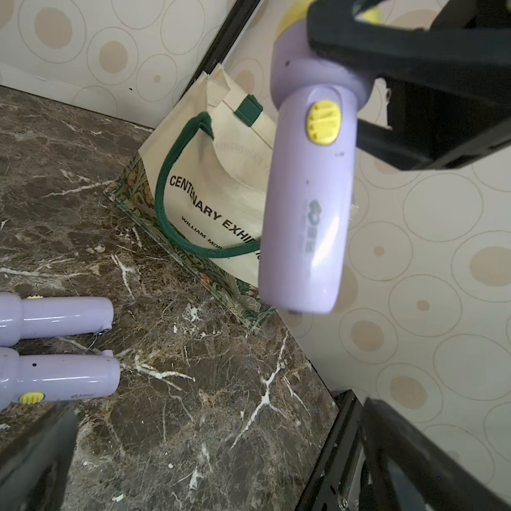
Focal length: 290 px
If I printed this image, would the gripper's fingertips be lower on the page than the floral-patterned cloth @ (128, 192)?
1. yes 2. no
1.
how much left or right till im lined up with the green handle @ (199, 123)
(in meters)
Left: 0.019 m.
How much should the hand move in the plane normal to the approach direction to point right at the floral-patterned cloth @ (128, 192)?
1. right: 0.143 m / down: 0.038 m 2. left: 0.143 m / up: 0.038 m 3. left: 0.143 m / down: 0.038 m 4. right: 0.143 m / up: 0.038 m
3.
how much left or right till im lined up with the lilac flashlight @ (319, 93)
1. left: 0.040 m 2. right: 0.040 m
2.
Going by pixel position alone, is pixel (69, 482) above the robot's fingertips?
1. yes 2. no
2.
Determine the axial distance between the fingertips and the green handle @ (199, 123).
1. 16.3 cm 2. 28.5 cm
2.
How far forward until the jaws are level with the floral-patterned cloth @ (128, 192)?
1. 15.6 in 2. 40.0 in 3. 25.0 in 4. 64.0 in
1.
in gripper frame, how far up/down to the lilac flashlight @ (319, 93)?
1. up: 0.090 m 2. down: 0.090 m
1.
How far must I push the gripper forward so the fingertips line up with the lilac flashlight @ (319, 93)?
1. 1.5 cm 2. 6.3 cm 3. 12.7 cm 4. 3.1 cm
2.
